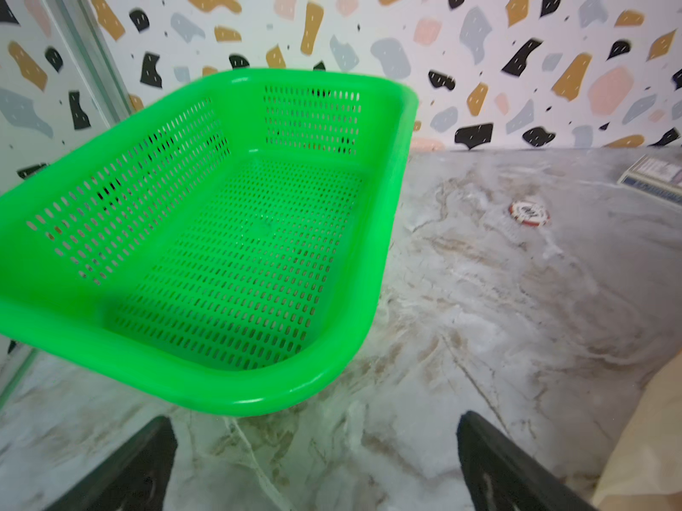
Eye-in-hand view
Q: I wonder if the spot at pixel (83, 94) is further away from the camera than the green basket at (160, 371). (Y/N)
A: Y.
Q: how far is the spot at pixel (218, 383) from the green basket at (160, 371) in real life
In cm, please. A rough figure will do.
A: 3 cm.
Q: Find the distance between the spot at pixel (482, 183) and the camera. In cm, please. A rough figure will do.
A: 39 cm.
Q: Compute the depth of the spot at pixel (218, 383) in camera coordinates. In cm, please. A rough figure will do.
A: 11 cm.
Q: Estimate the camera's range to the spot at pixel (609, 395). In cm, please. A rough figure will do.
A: 21 cm.
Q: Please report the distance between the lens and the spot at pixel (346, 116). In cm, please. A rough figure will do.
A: 37 cm.
